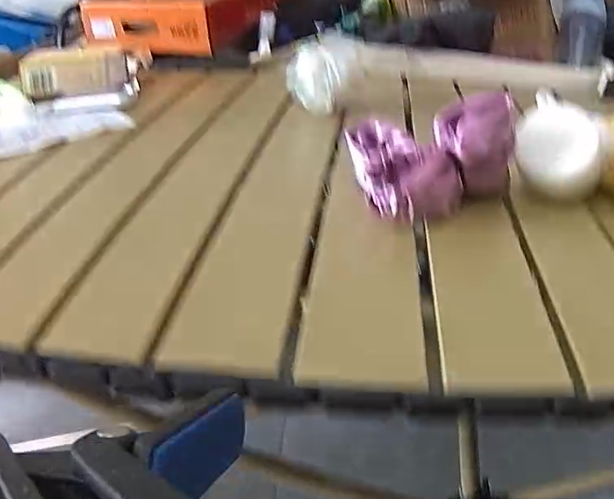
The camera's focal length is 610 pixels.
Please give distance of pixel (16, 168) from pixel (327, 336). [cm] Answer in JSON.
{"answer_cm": 33.0}

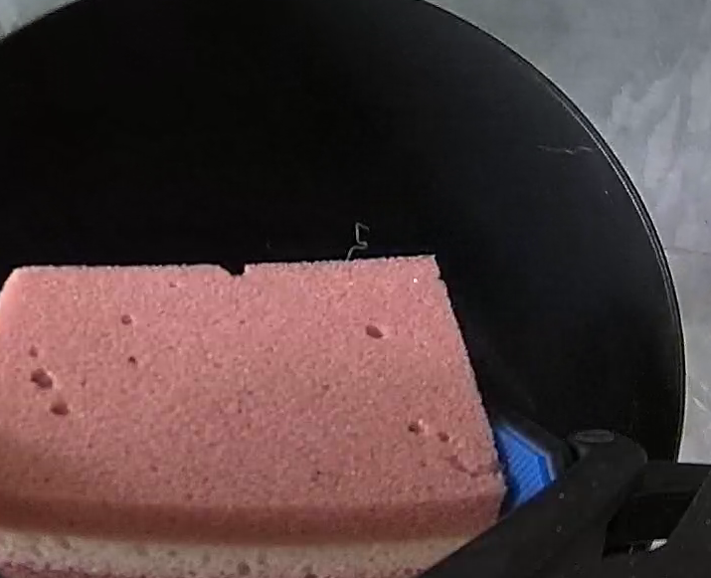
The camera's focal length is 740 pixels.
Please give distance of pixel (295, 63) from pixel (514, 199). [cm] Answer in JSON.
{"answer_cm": 8.4}

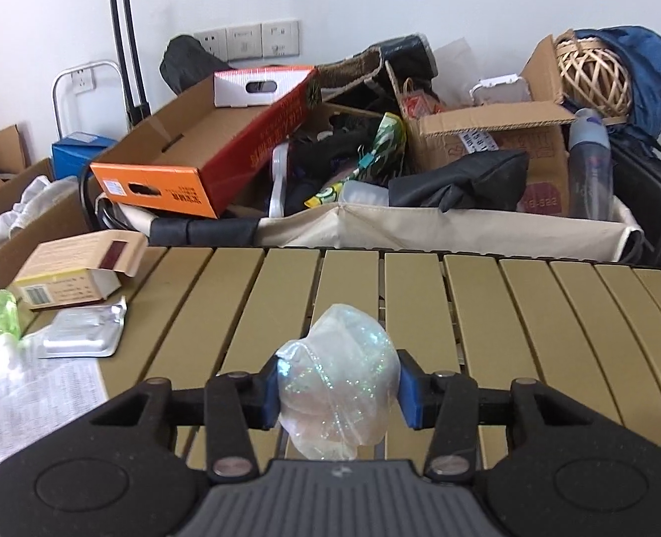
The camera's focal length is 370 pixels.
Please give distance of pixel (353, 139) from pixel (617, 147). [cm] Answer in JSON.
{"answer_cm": 43.6}

